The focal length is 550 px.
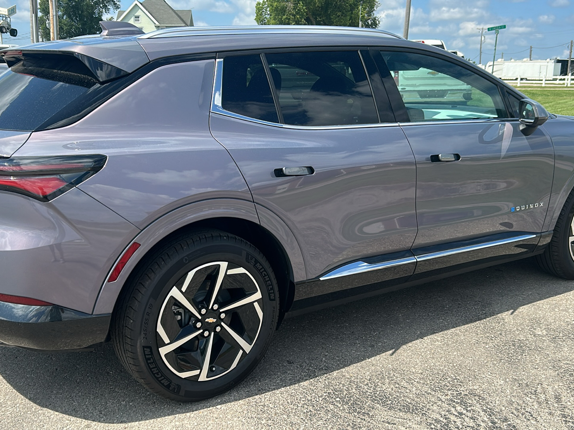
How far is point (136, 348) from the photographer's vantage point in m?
2.42

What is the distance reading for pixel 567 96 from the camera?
2471 cm

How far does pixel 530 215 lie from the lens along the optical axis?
3834mm

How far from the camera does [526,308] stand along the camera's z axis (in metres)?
3.86

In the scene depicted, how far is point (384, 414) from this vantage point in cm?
262

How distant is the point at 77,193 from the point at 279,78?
124 centimetres

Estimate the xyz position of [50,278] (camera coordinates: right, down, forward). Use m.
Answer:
(-0.95, 0.26, 2.19)

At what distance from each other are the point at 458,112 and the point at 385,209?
1.05 metres

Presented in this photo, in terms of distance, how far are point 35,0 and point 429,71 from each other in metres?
16.1

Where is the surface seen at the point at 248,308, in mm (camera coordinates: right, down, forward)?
(-187, 461, 2708)

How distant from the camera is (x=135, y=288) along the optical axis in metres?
2.38

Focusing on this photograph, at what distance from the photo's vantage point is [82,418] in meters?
2.55

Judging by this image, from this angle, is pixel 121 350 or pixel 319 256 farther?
pixel 319 256

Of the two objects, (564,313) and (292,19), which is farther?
(292,19)

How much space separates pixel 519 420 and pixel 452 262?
43.4 inches

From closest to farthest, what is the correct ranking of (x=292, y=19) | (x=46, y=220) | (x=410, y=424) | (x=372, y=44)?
1. (x=46, y=220)
2. (x=410, y=424)
3. (x=372, y=44)
4. (x=292, y=19)

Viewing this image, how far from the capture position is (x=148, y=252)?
2404mm

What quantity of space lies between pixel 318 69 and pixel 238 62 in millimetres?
495

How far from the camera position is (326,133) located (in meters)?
2.91

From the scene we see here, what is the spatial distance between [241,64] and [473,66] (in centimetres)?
168

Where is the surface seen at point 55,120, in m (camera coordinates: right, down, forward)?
(-0.98, -0.40, 2.30)

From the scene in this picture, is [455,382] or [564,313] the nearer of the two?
[455,382]

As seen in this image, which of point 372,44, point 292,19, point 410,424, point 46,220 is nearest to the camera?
point 46,220
